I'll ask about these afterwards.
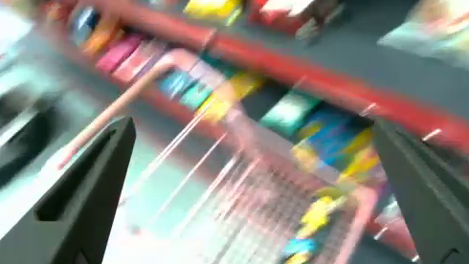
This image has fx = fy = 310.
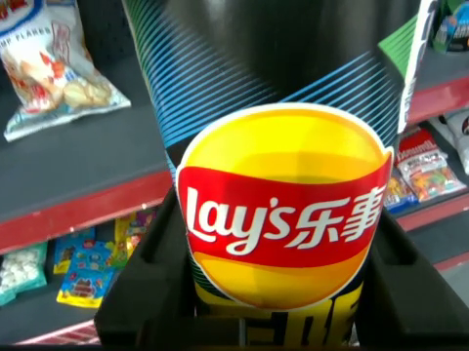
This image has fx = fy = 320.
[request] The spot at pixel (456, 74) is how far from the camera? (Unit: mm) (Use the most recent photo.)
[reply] The distance between the lens and the spot at pixel (456, 74) is 397 millimeters.
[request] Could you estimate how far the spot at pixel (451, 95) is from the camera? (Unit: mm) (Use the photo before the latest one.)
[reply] Along the camera's viewing axis, the spot at pixel (451, 95) is 533 millimeters out.
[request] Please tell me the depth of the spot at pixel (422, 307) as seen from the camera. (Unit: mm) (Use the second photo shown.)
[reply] The camera sees the spot at pixel (422, 307) at a depth of 56 millimeters.
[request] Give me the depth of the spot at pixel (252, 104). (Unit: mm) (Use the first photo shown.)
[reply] The spot at pixel (252, 104) is at a depth of 1180 millimeters.
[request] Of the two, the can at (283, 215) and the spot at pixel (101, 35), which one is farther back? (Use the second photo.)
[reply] When the can at (283, 215) and the spot at pixel (101, 35) are compared by camera distance, the farther is the spot at pixel (101, 35).
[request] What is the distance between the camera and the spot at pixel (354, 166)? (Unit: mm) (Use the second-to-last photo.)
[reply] From the lens, the spot at pixel (354, 166) is about 929 millimeters away.
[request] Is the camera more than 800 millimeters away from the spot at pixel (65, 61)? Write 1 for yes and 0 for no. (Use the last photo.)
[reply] 0
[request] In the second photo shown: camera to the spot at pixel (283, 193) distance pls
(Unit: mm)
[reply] The depth of the spot at pixel (283, 193) is 50 millimeters.
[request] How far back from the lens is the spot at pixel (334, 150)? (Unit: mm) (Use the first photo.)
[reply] The spot at pixel (334, 150) has a depth from the camera of 970 millimeters.
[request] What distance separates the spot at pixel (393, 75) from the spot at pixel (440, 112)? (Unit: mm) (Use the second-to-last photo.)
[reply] The straight-line distance between the spot at pixel (393, 75) and the spot at pixel (440, 112) is 113 millimeters.
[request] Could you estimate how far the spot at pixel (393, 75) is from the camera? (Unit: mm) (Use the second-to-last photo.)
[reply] The spot at pixel (393, 75) has a depth from the camera of 587 millimeters.
